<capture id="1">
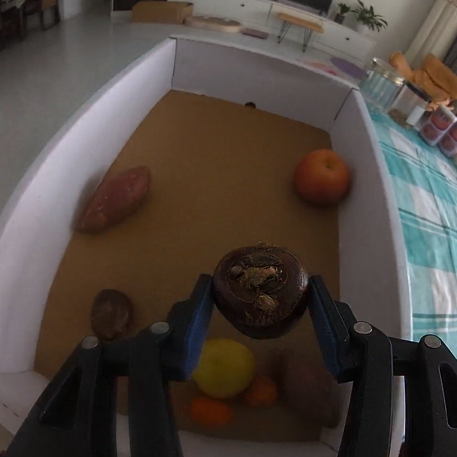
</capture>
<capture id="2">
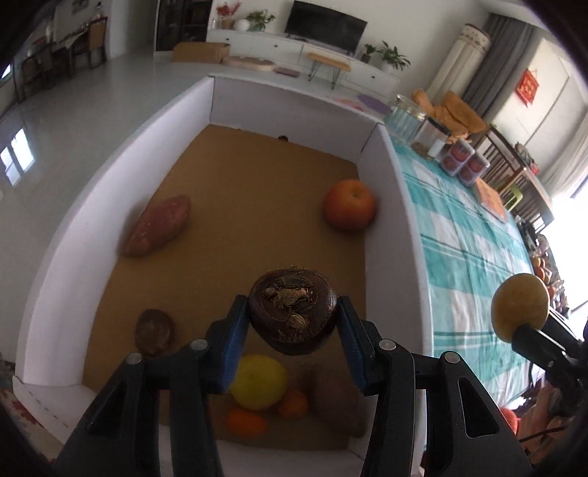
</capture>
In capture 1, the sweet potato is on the left.
